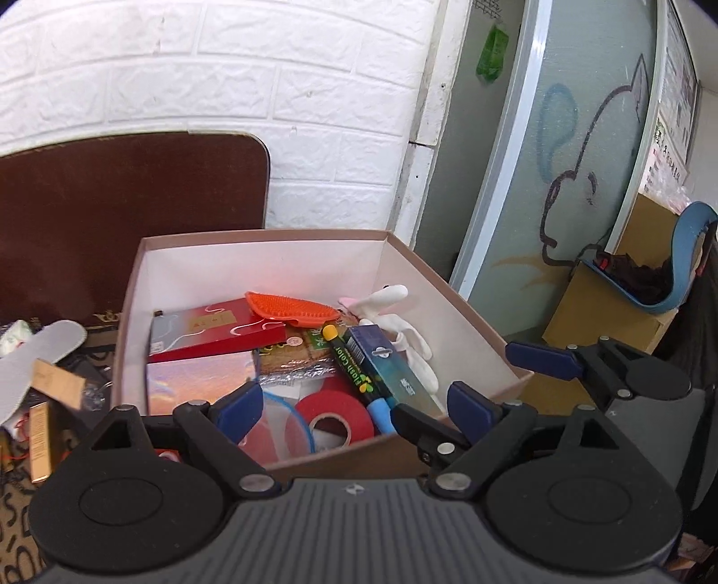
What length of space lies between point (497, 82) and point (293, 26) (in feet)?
5.371

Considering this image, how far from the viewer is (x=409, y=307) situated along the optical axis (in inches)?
15.41

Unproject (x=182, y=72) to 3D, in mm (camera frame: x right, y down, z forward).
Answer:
(-184, -250, 259)

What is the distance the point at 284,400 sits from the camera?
26.4cm

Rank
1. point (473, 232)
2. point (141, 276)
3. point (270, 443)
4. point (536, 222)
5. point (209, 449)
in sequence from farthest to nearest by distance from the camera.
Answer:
1. point (536, 222)
2. point (473, 232)
3. point (141, 276)
4. point (270, 443)
5. point (209, 449)

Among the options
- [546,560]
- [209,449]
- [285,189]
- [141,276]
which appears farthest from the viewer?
[285,189]

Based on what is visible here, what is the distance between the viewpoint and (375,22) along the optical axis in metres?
0.310

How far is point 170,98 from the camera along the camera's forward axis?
0.886 ft

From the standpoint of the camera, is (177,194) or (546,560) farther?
(177,194)

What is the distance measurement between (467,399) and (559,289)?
3.193 feet

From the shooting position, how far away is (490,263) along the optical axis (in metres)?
0.637

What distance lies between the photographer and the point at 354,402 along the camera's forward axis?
0.268 meters

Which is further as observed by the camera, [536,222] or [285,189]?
[536,222]

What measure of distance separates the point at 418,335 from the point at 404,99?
317 millimetres

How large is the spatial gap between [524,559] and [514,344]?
19.5 centimetres

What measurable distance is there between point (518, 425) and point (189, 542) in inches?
3.29

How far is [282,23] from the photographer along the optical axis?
271mm

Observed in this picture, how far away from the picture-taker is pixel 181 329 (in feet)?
1.017

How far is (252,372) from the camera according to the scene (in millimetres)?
278

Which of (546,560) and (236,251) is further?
(236,251)

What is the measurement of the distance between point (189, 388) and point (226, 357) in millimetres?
45

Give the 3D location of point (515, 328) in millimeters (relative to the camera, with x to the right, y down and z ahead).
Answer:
(461, 67, 871)

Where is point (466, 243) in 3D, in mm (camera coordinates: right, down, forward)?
(208, -113, 582)
